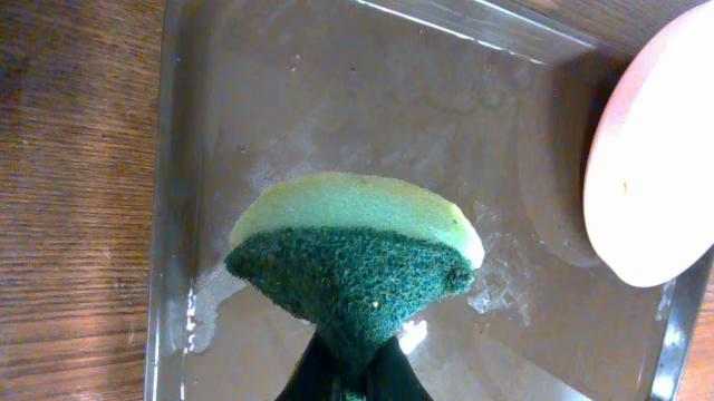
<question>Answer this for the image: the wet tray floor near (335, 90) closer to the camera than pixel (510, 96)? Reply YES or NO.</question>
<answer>YES.</answer>
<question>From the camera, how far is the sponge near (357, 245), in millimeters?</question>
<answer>The sponge near (357, 245) sits about 75 mm away.</answer>
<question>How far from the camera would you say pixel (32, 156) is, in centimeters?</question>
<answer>11.4 cm or so.</answer>
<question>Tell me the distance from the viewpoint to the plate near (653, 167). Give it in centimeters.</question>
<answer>Its depth is about 25.7 cm.</answer>
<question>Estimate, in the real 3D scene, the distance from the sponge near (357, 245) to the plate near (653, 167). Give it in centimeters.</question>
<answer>It's about 28.1 cm.</answer>
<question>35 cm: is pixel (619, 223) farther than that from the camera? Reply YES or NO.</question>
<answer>NO.</answer>
